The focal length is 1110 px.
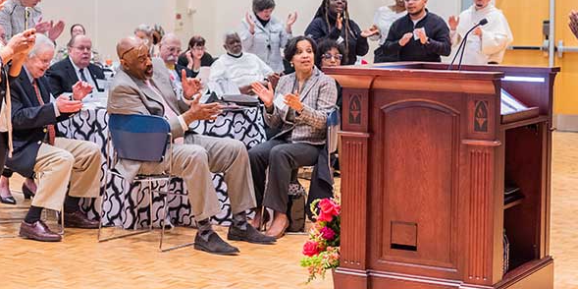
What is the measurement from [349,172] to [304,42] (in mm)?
2386

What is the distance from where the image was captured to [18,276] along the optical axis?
5.55 m

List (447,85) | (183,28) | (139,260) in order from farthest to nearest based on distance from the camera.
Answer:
(183,28), (139,260), (447,85)

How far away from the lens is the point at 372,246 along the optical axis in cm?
465

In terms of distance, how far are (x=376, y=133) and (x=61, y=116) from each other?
2.31 metres

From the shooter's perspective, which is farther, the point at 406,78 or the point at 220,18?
the point at 220,18

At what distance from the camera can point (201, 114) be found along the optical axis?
622cm

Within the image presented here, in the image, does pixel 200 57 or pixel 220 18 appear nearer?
pixel 200 57

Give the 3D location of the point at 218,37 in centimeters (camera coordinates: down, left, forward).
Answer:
(-130, 86, 1357)

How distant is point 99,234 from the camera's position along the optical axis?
6.54 meters

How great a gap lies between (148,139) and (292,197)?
1.05m

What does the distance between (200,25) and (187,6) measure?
37 cm

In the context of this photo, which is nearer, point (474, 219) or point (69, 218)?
point (474, 219)

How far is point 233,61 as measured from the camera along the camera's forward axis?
9238mm

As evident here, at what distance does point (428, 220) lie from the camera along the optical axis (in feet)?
14.8

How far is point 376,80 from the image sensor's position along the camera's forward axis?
4535 millimetres

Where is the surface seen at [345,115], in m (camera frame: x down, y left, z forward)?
(-0.12, -0.23, 4.60)

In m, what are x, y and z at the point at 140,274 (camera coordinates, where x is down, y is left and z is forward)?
(0.66, 0.75, 5.66)

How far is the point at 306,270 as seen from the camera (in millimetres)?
5732

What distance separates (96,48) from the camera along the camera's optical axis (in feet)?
41.2

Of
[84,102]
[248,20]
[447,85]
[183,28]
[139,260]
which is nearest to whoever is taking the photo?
[447,85]

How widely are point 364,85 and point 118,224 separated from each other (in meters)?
2.86

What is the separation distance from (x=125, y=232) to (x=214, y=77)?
2635 mm
